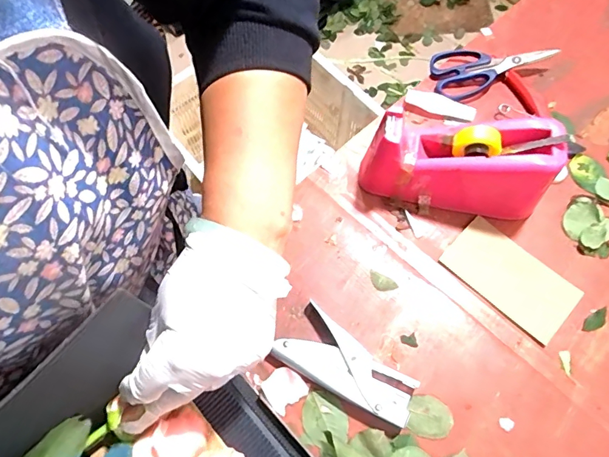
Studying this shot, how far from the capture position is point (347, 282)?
19.84 inches

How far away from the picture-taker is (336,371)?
0.444m

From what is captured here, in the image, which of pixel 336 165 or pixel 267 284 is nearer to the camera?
pixel 267 284

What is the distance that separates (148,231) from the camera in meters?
0.294

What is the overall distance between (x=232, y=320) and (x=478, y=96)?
0.488 m

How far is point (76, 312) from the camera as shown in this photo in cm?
25.4

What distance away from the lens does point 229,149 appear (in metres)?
0.278

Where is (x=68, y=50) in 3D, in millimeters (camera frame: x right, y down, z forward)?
(-97, -73, 182)

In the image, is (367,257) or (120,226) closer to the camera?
(120,226)

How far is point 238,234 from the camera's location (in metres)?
0.268

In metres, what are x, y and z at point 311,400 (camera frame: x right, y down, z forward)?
(0.007, 0.176, 0.452)

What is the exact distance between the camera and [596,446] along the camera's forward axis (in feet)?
1.382

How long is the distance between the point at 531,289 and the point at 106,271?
43.2 centimetres

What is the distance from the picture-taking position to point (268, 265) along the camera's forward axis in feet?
0.911

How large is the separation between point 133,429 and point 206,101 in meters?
0.224

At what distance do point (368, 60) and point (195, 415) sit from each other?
1.570 meters

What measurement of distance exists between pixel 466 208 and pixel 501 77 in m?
0.211

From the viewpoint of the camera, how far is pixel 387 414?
0.425 metres

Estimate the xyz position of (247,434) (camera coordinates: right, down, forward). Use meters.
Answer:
(-0.043, 0.155, 0.333)

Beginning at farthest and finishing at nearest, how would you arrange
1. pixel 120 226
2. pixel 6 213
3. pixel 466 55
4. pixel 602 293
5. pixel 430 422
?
pixel 466 55
pixel 602 293
pixel 430 422
pixel 120 226
pixel 6 213

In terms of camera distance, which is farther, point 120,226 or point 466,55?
point 466,55

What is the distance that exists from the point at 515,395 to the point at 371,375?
148mm

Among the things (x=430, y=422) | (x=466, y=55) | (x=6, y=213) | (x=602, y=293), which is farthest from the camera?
(x=466, y=55)
